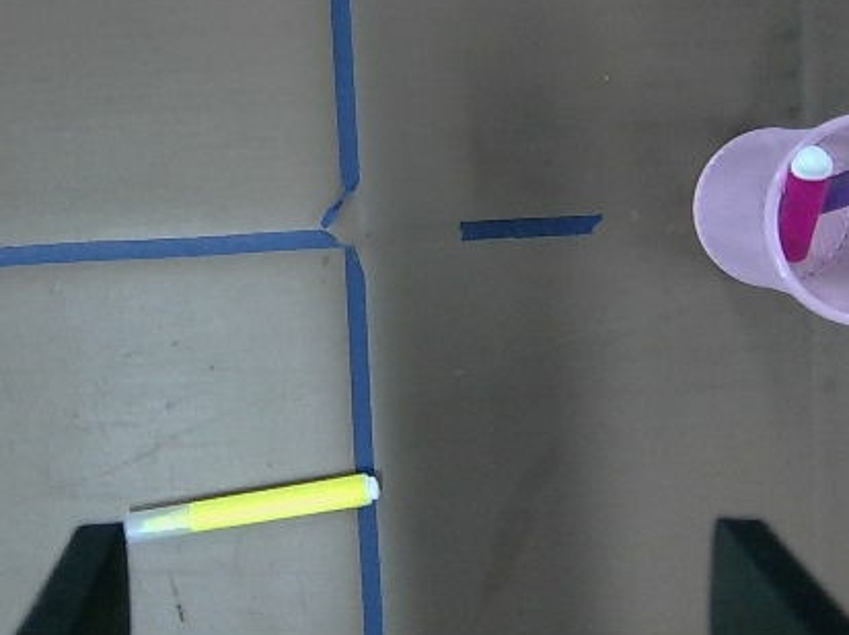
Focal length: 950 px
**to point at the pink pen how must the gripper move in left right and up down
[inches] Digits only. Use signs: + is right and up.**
+6.9, +1.7

